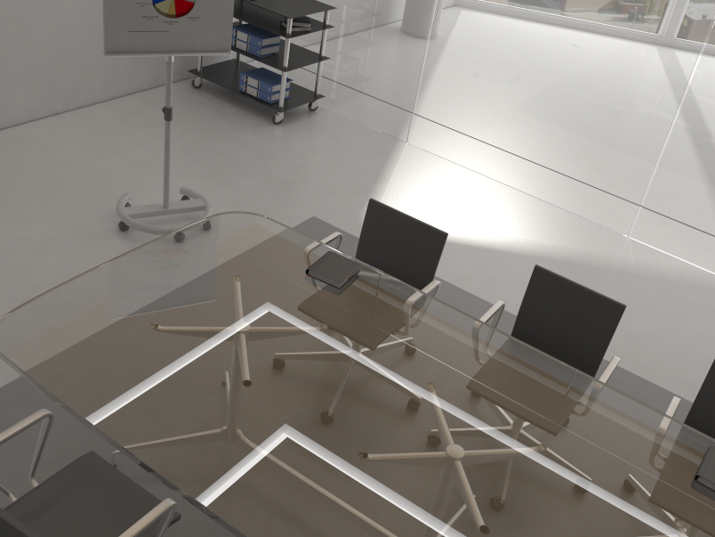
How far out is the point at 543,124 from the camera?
5542 mm

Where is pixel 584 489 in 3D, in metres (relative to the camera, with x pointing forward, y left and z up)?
(2.45, -0.71, -0.69)

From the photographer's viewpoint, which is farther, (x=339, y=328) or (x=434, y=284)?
(x=434, y=284)

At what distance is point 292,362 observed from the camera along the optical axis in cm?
275

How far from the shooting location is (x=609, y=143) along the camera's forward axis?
17.5 feet

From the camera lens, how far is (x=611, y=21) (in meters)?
5.01

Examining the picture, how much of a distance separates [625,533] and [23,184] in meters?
4.00

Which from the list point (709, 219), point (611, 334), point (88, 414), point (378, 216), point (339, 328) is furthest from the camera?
point (709, 219)

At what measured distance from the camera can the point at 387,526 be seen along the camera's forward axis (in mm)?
2229

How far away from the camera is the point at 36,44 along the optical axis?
5345 mm

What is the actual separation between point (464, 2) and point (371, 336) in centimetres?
343

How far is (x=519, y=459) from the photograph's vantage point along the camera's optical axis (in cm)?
252

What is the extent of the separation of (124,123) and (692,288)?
162 inches

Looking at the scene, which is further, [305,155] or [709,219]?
[305,155]

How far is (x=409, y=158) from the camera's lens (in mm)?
6041

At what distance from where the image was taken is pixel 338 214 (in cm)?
515

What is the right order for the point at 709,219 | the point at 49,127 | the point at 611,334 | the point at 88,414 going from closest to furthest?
the point at 88,414 → the point at 611,334 → the point at 709,219 → the point at 49,127

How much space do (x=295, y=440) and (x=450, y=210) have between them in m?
3.23

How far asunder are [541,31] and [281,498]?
13.3 feet

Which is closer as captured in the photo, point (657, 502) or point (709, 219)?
point (657, 502)

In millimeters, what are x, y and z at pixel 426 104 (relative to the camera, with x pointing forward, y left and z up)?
(6032, -530, 1257)

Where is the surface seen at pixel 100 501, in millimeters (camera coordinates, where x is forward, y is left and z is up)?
(2523, 807, -732)

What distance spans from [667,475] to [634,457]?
0.12m
